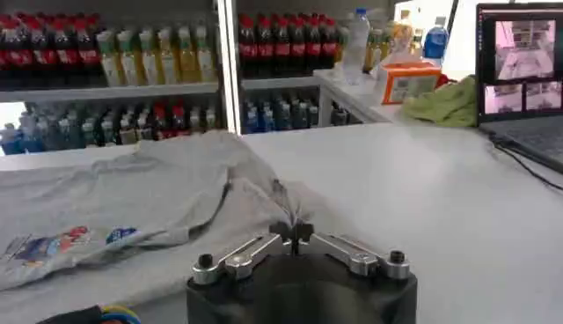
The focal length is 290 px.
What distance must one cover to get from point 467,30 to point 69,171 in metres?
1.647

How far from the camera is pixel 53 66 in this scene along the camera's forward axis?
1.076 metres

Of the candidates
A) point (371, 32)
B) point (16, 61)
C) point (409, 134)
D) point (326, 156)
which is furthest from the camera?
point (371, 32)

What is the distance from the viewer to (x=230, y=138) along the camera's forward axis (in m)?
0.504

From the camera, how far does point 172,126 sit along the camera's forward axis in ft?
4.165

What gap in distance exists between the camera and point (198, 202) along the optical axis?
36.8 centimetres

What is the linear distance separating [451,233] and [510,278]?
68 mm

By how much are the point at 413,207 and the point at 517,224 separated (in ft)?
0.399

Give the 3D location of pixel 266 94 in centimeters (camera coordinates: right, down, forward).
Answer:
(-9.7, -37.3, 149.8)

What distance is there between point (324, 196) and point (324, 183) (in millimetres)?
34

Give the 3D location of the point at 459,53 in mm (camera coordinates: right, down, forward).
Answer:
(809, -527, 1334)

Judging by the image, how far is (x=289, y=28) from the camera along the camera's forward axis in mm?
1229

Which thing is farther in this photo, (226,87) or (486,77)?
(226,87)

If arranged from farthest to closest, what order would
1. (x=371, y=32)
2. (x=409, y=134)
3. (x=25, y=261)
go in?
(x=371, y=32), (x=409, y=134), (x=25, y=261)

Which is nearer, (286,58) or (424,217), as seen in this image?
(424,217)

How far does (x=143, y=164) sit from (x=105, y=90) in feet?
2.865

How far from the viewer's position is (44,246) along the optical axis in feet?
1.004

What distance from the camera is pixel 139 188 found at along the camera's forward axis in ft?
1.324

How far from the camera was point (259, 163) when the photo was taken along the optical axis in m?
0.431

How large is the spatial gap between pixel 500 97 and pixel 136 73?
47.30 inches

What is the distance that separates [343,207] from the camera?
1.239 feet

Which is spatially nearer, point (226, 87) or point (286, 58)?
point (226, 87)

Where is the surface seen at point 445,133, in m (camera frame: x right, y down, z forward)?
(0.334, -0.070, 0.601)
